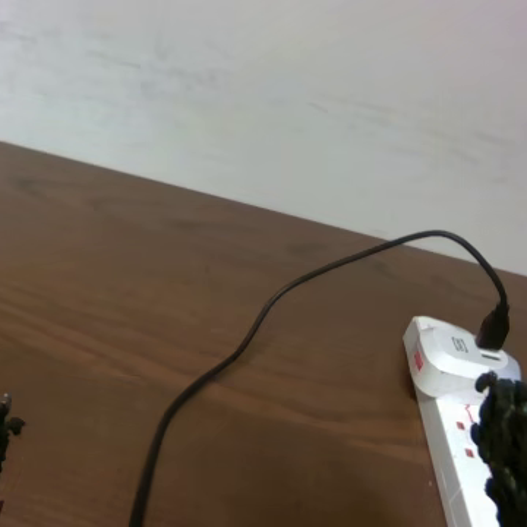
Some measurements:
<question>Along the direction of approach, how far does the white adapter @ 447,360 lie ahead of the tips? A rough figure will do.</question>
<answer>~190 mm</answer>
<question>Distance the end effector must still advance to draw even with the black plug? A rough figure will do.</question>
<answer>~211 mm</answer>
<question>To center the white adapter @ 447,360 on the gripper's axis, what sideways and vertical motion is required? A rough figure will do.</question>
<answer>Right 144 mm / down 121 mm</answer>
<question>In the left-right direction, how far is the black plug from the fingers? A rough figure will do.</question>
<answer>Right 184 mm</answer>
